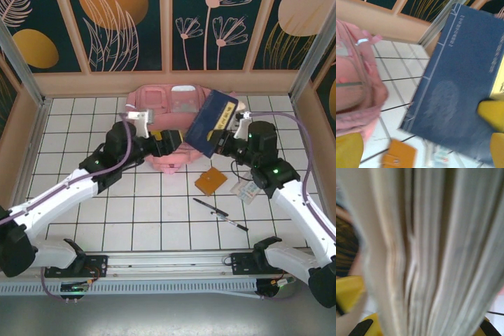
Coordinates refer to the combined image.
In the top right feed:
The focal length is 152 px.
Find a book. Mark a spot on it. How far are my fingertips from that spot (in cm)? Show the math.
Where the fingertips would meet: pixel (426, 140), depth ≈ 9.4 cm
Book: pixel (466, 80), depth ≈ 18.7 cm
Forward = object depth - fingertip depth = 18.7 - 9.4 = 9.3 cm
Right of the fingertips ≈ 5.2 cm
Down from the fingertips ≈ -4.0 cm
Distance = √(forward² + right² + down²) = √(9.3² + 5.2² + (-4.0)²) = 11.4 cm
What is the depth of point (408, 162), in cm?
37.5
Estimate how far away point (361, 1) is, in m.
0.489
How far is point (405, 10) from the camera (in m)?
0.613
